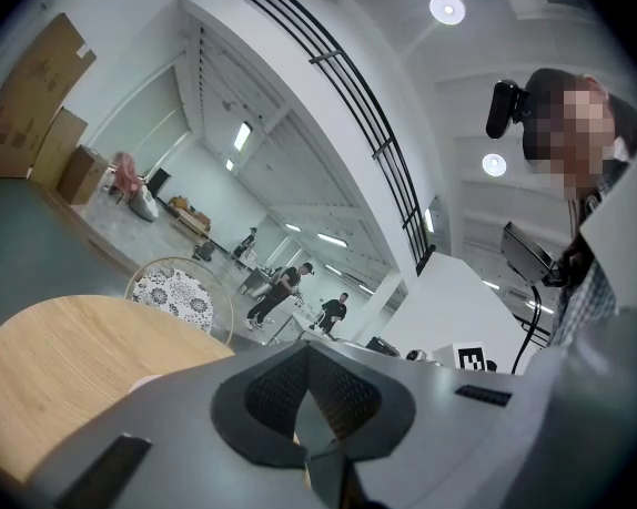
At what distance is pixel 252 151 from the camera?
10.182 ft

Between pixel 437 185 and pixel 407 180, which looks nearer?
pixel 407 180

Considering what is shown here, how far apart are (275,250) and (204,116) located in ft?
14.340

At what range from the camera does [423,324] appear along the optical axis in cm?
313.1

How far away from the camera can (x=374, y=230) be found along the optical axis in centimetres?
252.9

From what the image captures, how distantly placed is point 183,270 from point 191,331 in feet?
1.504

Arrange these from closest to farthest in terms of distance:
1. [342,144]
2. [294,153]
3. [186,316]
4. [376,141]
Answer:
[186,316] → [342,144] → [376,141] → [294,153]

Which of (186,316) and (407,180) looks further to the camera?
(407,180)

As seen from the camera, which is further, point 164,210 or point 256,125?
point 164,210

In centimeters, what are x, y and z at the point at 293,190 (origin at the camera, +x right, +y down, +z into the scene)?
(-56.5, -149.2, 370.7)

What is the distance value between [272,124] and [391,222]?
2.216 metres

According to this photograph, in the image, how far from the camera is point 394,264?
119.32 inches

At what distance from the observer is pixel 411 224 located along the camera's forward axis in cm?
320.1

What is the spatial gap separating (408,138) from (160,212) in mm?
6225

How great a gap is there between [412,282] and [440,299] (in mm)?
744

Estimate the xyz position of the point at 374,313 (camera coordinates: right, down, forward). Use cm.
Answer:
(108.5, 112.5, 305.1)

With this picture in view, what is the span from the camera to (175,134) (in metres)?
3.103

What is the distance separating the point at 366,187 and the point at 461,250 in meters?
4.569

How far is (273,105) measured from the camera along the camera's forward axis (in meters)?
1.786

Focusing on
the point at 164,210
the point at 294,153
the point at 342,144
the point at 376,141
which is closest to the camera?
the point at 342,144

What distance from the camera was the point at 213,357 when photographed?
1.055 ft

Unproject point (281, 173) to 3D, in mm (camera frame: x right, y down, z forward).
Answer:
(-781, -1751, 3355)

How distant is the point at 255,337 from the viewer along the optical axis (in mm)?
2532
